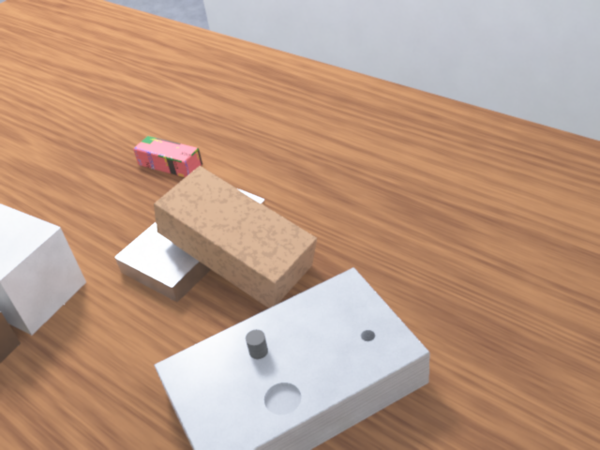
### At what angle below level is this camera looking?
42 deg

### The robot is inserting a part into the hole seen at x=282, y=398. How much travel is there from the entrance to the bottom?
0.004 metres

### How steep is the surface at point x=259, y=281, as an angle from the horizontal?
90 deg

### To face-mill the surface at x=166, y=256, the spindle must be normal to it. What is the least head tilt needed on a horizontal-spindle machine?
90 deg

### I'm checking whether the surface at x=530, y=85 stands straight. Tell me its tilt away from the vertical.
0 deg

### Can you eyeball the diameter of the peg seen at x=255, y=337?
0.012 metres

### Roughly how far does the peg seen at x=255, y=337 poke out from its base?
0.014 metres

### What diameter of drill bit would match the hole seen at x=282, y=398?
0.021 metres

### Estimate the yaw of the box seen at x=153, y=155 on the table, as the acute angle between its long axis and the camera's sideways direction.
28 deg

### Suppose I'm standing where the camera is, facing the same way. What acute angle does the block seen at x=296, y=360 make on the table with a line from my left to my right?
29 deg

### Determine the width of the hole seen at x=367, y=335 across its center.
0.009 metres

